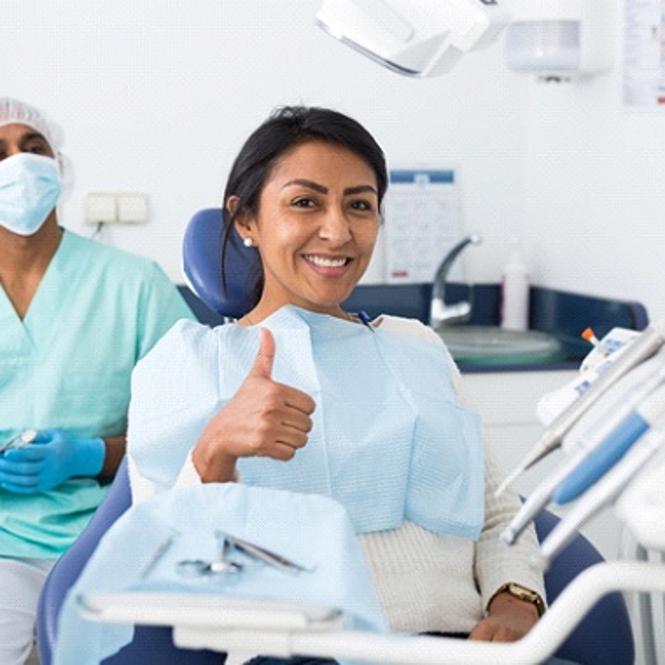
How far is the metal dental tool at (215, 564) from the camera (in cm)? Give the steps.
Edges: (179, 573), (233, 546)
Actual size across the view ≈ 4.7 cm
Size in the image = sqrt((233 - 179)^2 + (573 - 546)^2) = 60 px
Focal length ≈ 1380 px
Depth = focal length * actual size / size in the image = 1380 * 4.7 / 60 = 108.1 cm
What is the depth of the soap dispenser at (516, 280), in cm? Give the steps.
Edges: (517, 239), (513, 331)
Actual size across the view ≈ 20.7 cm
Size in the image = sqrt((517 - 513)^2 + (331 - 239)^2) = 92 px
Depth = focal length * actual size / size in the image = 1380 * 20.7 / 92 = 310.5 cm
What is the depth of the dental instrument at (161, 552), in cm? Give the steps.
Edges: (176, 532), (139, 578)
Actual size across the view ≈ 4.7 cm
Size in the image = sqrt((176 - 139)^2 + (578 - 532)^2) = 59 px
Depth = focal length * actual size / size in the image = 1380 * 4.7 / 59 = 109.9 cm
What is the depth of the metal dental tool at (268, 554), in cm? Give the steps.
Edges: (216, 533), (309, 570)
Actual size across the view ≈ 8.0 cm
Size in the image = sqrt((309 - 216)^2 + (570 - 533)^2) = 100 px
Depth = focal length * actual size / size in the image = 1380 * 8.0 / 100 = 110.4 cm
